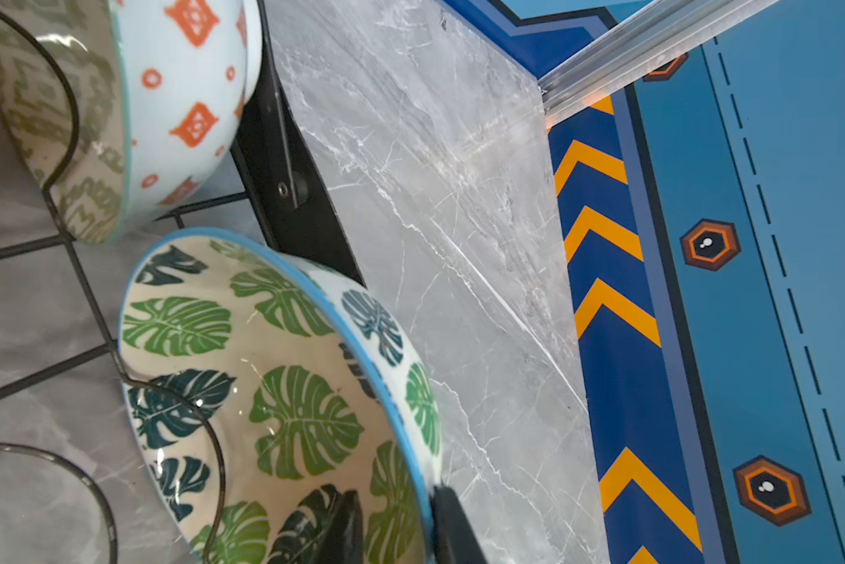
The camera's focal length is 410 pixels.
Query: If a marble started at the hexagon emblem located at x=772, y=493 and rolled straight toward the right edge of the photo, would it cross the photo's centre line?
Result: no
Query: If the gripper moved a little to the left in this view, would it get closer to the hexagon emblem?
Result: no
